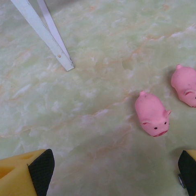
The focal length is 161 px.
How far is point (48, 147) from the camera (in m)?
0.191
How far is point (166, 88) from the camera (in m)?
0.199
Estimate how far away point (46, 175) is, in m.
0.087
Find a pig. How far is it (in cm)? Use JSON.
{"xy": [152, 114], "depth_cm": 16.3}
